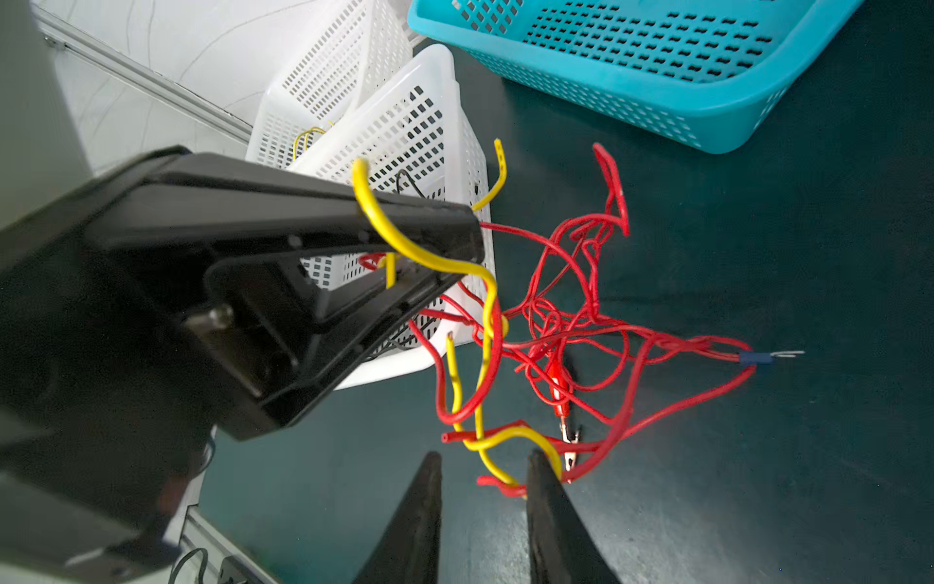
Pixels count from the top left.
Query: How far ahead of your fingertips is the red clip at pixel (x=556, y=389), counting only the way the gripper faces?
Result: approximately 12.6 cm
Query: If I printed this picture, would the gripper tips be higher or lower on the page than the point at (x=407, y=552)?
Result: higher
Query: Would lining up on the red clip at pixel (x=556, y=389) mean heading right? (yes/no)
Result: yes
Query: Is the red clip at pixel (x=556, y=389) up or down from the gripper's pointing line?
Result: down
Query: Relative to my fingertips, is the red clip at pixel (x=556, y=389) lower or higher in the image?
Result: higher
